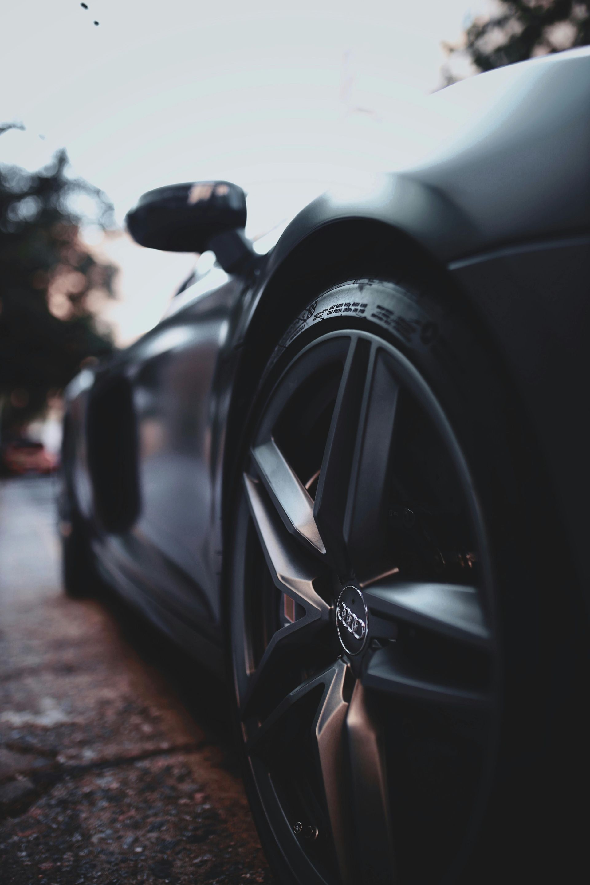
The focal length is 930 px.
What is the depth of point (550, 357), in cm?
78.5
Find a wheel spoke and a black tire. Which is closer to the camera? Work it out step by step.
Wheel spoke: at (341, 453), depth ≈ 99.4 cm
Black tire: at (77, 560), depth ≈ 304.1 cm
Compare the depths: 99.4 < 304.1
Closer: wheel spoke
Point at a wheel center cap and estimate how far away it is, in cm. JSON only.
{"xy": [352, 620], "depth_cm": 97.5}
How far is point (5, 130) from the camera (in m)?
1.307
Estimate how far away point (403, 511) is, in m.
0.986
